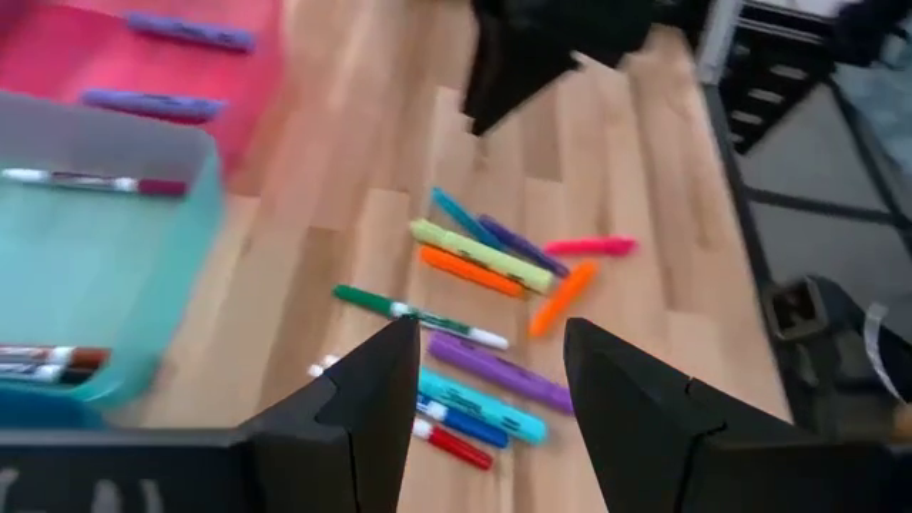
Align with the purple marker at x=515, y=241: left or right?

Right

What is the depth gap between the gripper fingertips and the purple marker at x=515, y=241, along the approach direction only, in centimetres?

28.1 centimetres

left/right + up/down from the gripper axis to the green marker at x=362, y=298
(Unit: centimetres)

Left by 8.3 centimetres, then down by 8.9 centimetres

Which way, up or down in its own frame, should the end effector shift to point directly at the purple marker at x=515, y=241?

Down

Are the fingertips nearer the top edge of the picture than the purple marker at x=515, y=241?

No

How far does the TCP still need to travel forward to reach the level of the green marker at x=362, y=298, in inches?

8.6 inches

